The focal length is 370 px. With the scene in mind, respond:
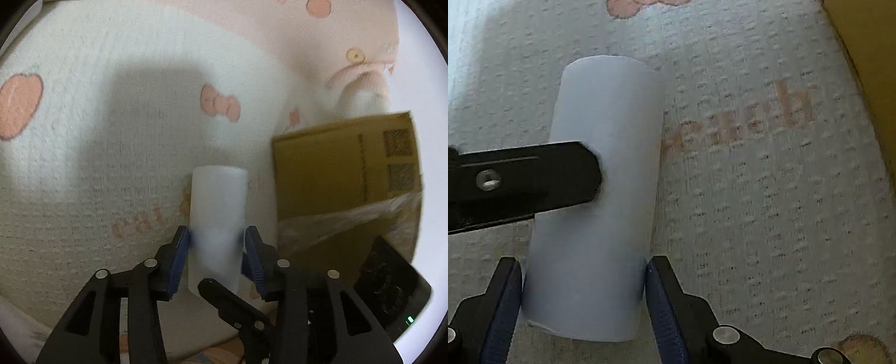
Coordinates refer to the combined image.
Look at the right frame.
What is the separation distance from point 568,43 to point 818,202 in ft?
0.530

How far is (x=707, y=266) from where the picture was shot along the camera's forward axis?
0.157 meters

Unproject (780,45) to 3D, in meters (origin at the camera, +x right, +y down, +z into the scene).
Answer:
(0.061, -0.070, 0.179)

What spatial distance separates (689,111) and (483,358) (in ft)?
0.463

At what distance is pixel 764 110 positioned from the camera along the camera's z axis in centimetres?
17.1

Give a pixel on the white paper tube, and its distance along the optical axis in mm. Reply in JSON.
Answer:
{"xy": [602, 255], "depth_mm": 117}

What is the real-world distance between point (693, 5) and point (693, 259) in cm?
14.0

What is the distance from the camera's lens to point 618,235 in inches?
4.77

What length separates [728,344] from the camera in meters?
0.083

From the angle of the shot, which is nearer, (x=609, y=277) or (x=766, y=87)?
(x=609, y=277)

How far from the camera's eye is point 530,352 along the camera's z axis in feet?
0.520

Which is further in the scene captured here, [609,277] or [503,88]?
[503,88]

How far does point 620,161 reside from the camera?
12.7cm

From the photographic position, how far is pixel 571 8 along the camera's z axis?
0.206m

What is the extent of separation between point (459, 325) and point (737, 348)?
0.069m

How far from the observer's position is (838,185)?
156 mm

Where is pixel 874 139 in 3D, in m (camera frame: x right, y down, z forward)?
(0.100, -0.019, 0.157)

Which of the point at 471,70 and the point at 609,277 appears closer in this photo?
the point at 609,277
